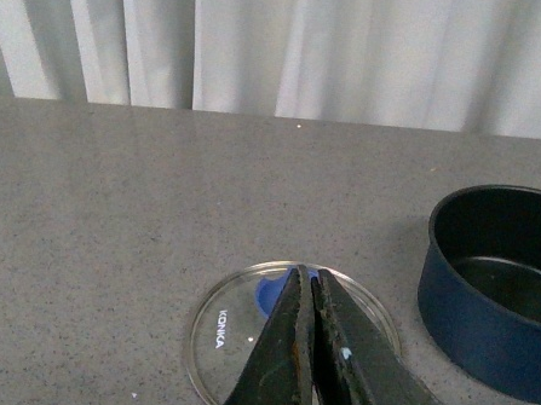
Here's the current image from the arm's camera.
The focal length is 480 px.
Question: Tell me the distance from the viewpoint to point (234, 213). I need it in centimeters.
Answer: 53.2

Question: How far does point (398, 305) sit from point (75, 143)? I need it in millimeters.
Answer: 483

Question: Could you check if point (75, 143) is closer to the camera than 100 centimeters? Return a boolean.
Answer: true

